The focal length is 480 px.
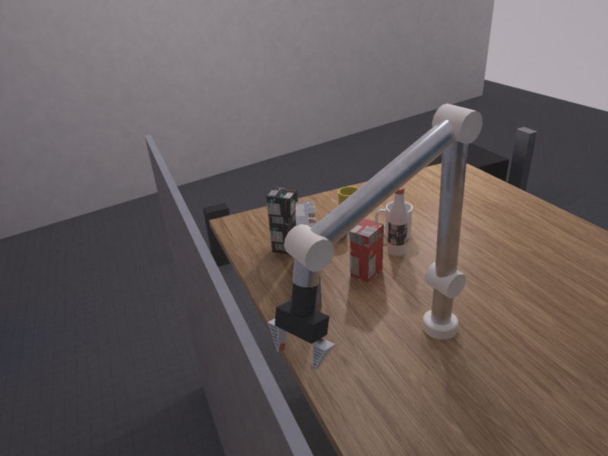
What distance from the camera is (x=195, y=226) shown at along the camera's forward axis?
1.03m

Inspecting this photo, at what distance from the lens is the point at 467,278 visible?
141.8 centimetres

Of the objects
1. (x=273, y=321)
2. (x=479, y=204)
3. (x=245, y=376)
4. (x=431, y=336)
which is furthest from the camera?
(x=479, y=204)

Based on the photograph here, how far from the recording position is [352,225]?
0.89 m

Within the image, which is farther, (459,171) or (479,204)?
(479,204)

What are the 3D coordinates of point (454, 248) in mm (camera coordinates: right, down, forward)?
(344, 48, 1086)

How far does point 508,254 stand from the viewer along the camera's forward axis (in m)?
1.51

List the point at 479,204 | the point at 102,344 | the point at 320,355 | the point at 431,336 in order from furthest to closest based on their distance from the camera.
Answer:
the point at 102,344 > the point at 479,204 > the point at 431,336 > the point at 320,355

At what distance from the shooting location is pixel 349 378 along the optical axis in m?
1.11

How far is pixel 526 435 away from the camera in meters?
0.96

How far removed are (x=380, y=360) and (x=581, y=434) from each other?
43.2 centimetres

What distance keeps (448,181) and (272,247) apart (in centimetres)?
73.9

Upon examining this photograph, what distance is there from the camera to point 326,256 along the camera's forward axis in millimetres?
879

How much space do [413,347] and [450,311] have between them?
5.00 inches

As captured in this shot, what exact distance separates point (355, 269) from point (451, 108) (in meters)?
0.62

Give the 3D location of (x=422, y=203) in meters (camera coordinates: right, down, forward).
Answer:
(0.460, -0.096, 1.852)

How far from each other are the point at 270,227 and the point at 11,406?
5.232ft

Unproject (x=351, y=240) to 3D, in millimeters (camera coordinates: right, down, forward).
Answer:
(139, 37, 1393)

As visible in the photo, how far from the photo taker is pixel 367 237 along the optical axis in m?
1.35

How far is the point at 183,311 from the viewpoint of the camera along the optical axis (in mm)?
2688

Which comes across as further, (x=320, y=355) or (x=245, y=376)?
(x=320, y=355)

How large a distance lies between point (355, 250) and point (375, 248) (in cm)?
5.9
